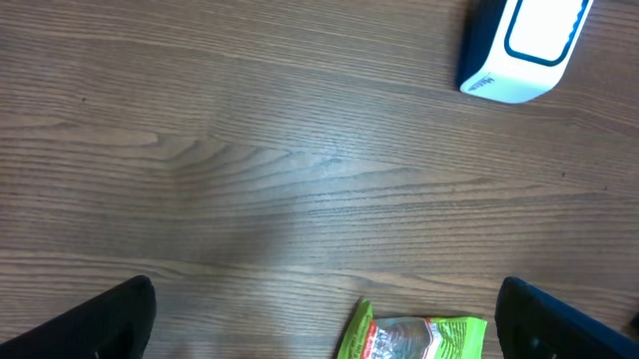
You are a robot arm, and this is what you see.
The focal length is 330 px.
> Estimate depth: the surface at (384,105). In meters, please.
0.364 m from the camera.
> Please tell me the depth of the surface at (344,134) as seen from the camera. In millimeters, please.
Somewhere near 354 mm.
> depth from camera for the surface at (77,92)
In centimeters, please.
30.6 cm or so.
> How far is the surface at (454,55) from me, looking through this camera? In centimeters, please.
Roughly 38.2 cm.
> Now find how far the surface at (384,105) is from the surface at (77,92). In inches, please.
That's roughly 12.2 in.
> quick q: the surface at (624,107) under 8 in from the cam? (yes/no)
No.
